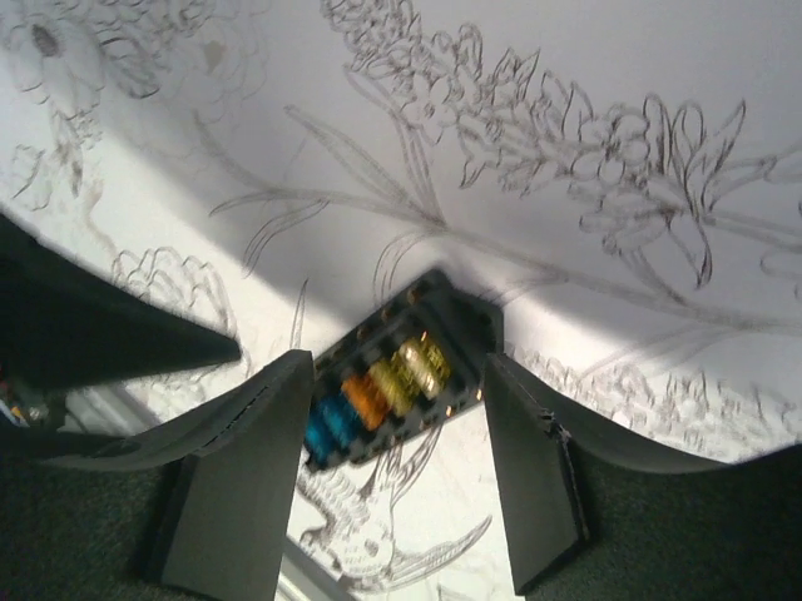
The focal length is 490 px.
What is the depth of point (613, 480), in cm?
6.0
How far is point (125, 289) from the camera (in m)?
0.173
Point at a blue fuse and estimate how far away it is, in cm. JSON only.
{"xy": [341, 416], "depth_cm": 18.5}
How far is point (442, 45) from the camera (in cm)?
16.1
